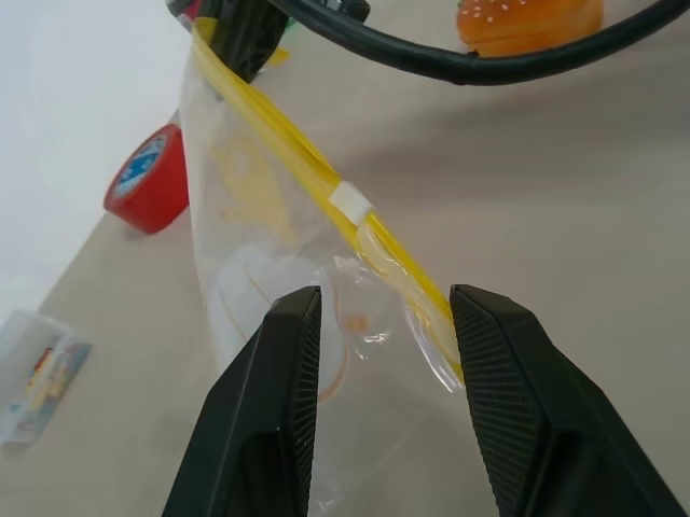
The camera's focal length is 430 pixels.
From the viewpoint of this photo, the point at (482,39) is 22.7 centimetres away.
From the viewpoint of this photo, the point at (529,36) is 20.8 centimetres away.
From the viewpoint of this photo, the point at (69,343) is 35.5 centimetres away.
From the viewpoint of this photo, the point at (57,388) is 34.9 centimetres away.
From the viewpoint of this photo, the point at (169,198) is 40.2 centimetres away.
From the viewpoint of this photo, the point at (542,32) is 20.2 centimetres away.
